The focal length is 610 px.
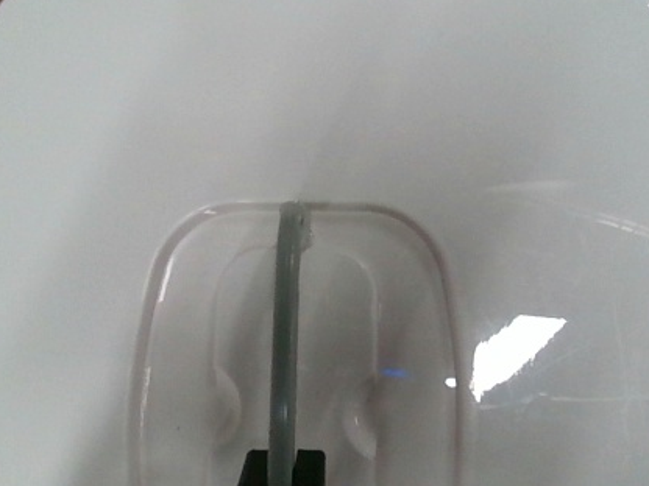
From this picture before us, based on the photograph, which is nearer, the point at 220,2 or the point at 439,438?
the point at 439,438

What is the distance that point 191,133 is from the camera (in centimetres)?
19.4

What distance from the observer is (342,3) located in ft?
0.639

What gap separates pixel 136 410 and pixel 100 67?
0.109 metres

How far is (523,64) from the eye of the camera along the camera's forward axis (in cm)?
18.7

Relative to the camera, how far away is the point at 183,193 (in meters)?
0.192

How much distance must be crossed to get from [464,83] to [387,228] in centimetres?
5.1

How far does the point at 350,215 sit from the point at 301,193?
0.017 metres

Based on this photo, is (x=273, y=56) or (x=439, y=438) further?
(x=273, y=56)

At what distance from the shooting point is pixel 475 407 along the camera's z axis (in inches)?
6.80

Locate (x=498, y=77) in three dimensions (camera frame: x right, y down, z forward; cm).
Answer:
(5.4, -5.1, 18.8)

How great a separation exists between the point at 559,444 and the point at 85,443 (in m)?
0.136

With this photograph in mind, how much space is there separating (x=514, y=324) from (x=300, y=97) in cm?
9.6

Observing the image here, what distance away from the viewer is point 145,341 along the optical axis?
0.608ft

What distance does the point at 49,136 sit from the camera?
0.190 m

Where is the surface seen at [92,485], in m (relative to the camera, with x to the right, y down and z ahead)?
(-0.068, 0.071, 0.173)

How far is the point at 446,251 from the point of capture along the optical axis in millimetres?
181

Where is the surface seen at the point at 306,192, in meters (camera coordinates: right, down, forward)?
(-0.006, -0.016, 0.189)

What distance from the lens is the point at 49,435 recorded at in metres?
0.175

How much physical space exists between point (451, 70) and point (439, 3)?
2.2 cm
